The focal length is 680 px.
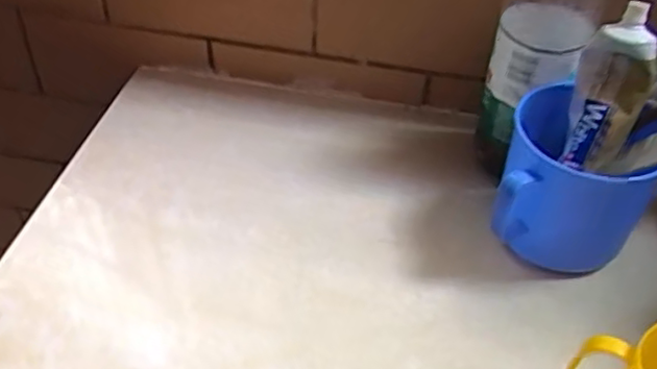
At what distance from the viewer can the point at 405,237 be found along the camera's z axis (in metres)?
0.497

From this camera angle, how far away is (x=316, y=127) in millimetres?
583

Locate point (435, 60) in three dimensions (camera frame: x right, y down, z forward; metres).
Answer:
(0.097, -0.112, 0.621)

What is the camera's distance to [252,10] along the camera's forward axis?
0.573 m

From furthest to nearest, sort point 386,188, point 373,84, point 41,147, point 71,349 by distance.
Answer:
1. point 41,147
2. point 373,84
3. point 386,188
4. point 71,349

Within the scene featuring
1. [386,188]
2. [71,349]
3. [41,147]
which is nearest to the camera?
[71,349]

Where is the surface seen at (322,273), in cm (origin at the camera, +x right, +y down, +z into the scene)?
(-0.4, 6.2, 47.2)

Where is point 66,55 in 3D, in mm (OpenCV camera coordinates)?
(-254, -125, 646)

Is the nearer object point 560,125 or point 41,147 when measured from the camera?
point 560,125

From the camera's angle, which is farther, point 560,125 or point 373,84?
point 373,84

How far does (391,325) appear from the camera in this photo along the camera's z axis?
0.444m

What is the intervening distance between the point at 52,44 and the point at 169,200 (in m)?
0.234

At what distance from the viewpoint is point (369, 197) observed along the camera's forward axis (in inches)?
20.74

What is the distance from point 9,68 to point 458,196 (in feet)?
1.539

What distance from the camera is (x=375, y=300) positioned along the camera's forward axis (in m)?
0.458

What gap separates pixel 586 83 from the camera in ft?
1.488

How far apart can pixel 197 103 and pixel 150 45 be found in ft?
0.234

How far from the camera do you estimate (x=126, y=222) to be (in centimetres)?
50.4

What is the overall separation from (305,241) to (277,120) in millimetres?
143

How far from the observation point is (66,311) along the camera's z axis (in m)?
0.447

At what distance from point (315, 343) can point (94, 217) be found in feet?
0.656

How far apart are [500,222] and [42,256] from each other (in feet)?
1.064

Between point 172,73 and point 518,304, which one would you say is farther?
point 172,73
